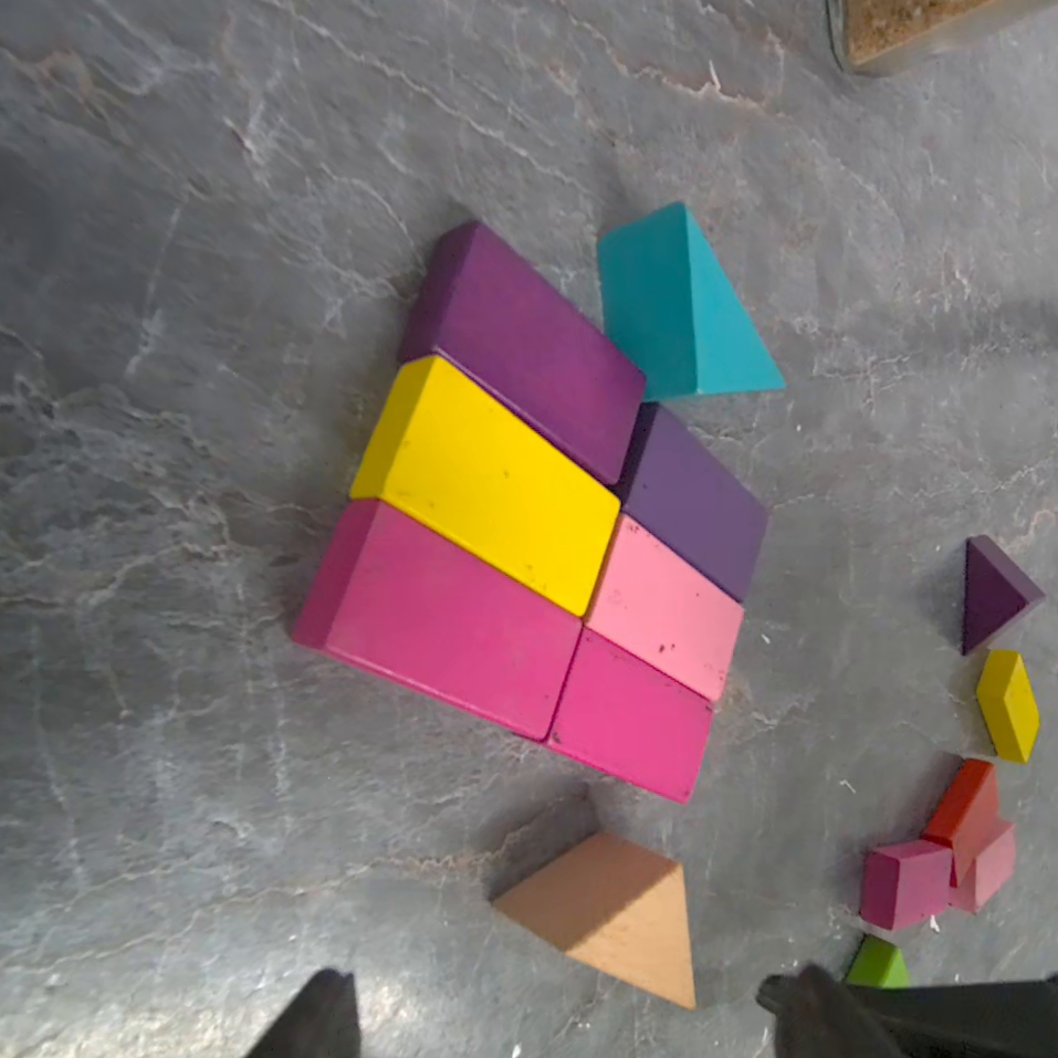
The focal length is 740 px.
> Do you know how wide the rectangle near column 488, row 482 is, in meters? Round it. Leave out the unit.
0.03
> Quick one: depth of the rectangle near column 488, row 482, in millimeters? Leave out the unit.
157
